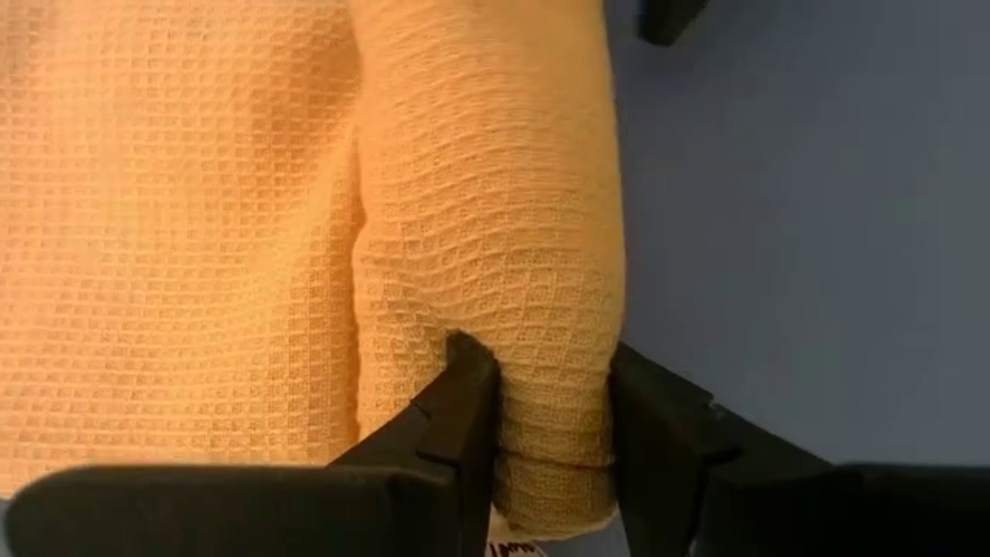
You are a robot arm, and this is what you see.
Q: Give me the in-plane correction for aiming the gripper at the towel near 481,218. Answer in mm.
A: Left 13 mm / up 36 mm
